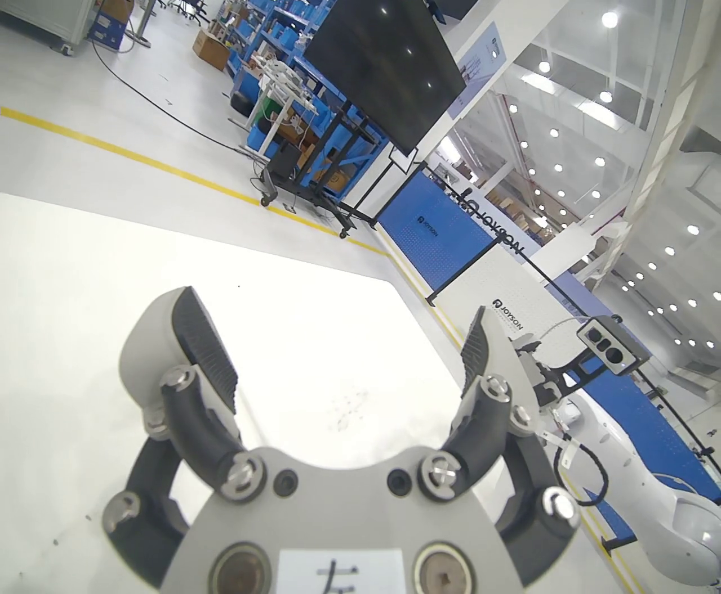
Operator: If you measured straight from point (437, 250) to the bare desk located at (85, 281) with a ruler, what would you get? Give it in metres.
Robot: I'd say 3.43 m.
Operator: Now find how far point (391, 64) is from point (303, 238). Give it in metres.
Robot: My estimate is 1.45 m.
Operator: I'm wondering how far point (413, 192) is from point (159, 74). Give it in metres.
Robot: 3.15 m or so.
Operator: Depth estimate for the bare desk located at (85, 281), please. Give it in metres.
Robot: Looks like 0.27 m.
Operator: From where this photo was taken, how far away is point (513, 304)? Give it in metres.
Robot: 2.79 m, roughly.
